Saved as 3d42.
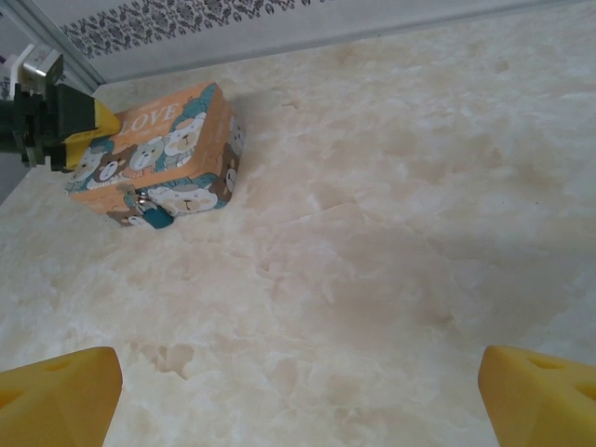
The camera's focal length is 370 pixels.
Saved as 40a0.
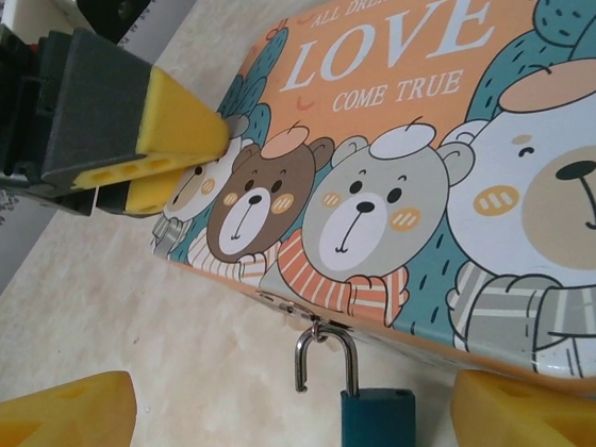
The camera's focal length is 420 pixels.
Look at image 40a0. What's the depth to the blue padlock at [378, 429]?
125 mm.

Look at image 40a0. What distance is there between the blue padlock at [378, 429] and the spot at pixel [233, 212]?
86 mm.

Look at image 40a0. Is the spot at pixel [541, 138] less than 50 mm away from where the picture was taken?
Nope.

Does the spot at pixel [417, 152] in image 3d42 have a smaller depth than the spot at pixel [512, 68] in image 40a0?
Nope.

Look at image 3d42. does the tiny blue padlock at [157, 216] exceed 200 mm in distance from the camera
Yep.

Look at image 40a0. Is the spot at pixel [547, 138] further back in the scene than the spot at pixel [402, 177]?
Nope.

